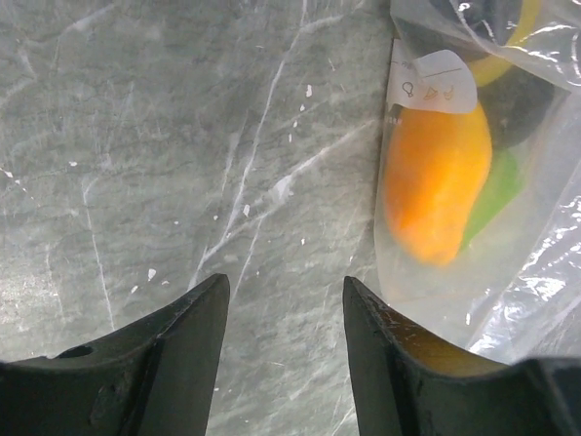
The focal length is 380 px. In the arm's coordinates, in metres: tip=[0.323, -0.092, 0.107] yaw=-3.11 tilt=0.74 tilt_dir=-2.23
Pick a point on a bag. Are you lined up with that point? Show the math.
Bag: pixel (473, 138)
Where the gripper would land if lowered straight down: (222, 222)
Gap right in the picture ≈ 0.146 m
Gap up in the picture ≈ 0.047 m
Picture right, in the arm's axes = (cos(yaw), sin(yaw)) = (cos(-3.11), sin(-3.11)) = (-1.000, -0.032)
Picture up, in the arm's axes = (-sin(yaw), cos(yaw)) = (0.032, -1.000)
Move = gap right × picture right + gap up × picture up = 0.146 × (-1.000, -0.032) + 0.047 × (0.032, -1.000) = (-0.144, -0.052) m
Goal = tip + move = (0.323, -0.092) + (-0.144, -0.052) = (0.179, -0.144) m
Distance to move = √((-0.144)² + (-0.052)²) = 0.153 m
Lined up (within 0.02 m)? 0.153 ≥ 0.02, so no
